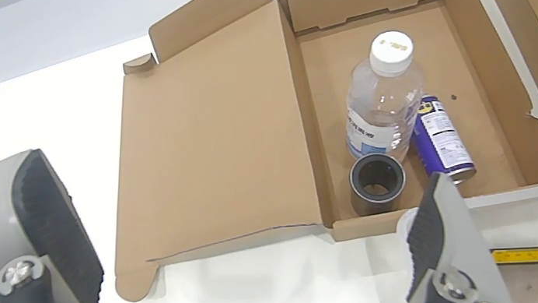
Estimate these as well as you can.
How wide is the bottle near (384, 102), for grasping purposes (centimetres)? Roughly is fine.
about 6 centimetres
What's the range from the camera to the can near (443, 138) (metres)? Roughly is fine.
about 0.37 metres
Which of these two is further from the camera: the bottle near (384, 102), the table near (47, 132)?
the table
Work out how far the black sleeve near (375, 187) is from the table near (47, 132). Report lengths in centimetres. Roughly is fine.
about 51 centimetres
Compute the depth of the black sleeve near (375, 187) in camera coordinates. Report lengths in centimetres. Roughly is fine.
about 37 centimetres
